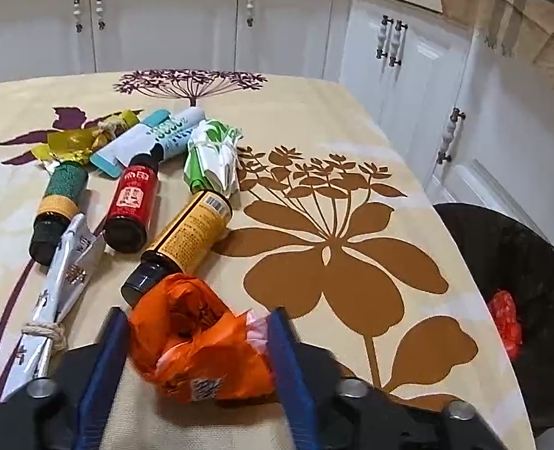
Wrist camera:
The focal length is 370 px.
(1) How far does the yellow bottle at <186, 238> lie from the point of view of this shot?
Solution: 16.5 cm.
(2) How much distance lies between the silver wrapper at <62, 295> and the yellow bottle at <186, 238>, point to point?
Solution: 6.2 cm.
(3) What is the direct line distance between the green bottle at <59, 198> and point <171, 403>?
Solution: 12.3 cm.
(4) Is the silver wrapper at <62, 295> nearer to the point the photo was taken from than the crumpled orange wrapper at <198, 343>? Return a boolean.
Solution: False
